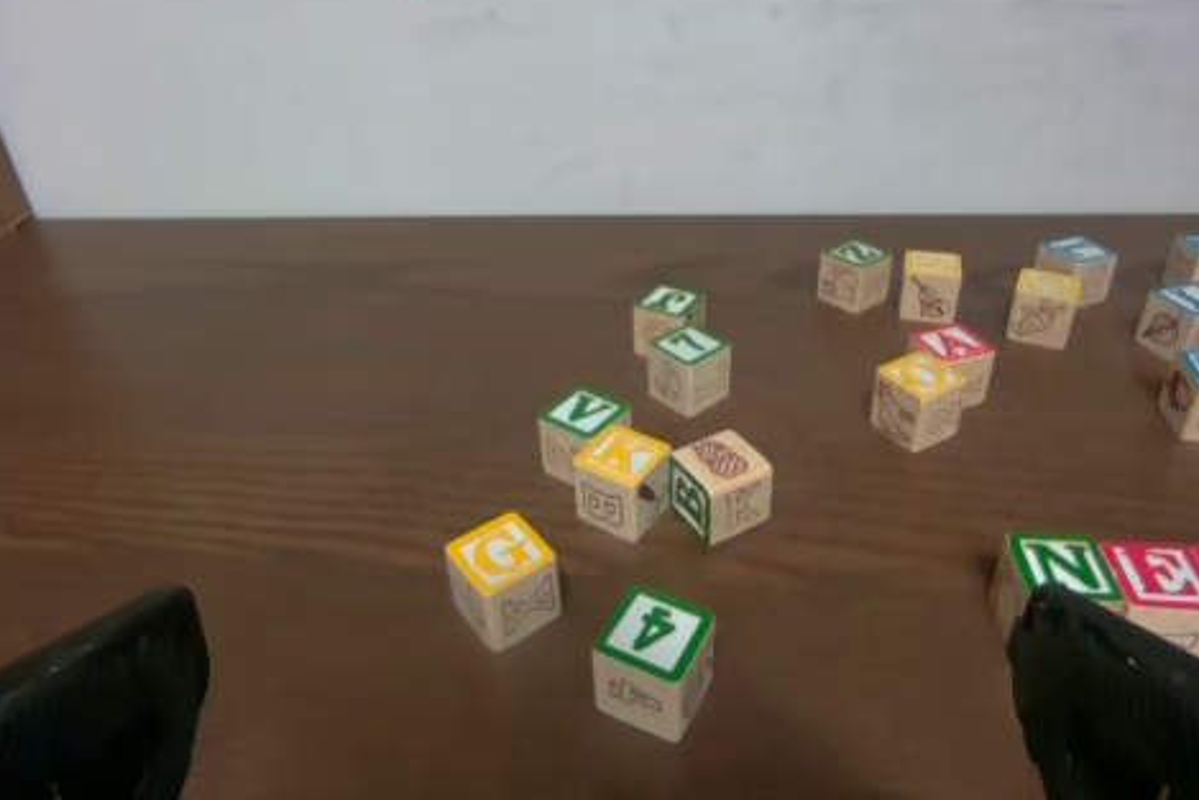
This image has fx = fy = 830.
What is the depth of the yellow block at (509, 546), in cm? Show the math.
Real size ≈ 2.9 cm
Edges: (464, 572), (536, 532)
Size in the image = √((536 - 464)² + (572 - 532)²) = 82 px
Distance = focal length × real size / size in the image = 830 × 2.9 / 82 = 29.4 cm
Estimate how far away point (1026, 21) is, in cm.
52.8
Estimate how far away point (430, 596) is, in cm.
31.5
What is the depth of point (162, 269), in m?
0.583
